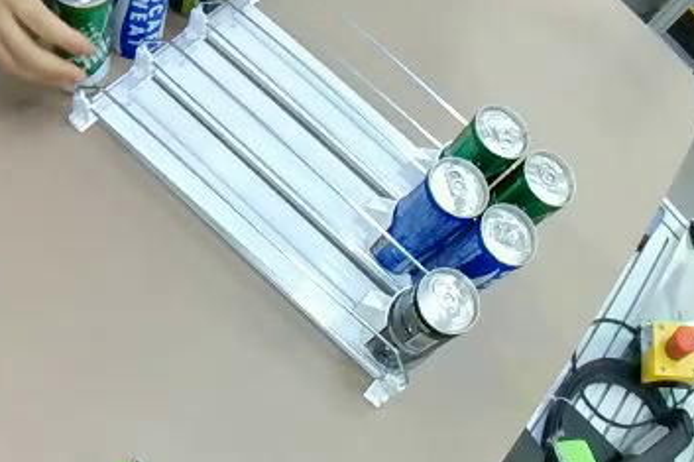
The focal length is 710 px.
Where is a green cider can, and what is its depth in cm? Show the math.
Position in the image: (494, 136)
Opposite edges: (468, 124), (512, 164)
Size in pixels = √((512 − 468)² + (164 − 124)²) = 59 px
Real size ≈ 4.8 cm
Distance = focal length × real size / size in pixels = 710 × 4.8 / 59 = 57.8 cm
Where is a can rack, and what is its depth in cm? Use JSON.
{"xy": [284, 154], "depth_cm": 66.2}
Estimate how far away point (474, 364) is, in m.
0.652
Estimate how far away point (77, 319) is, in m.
0.567
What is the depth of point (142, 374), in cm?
56.8
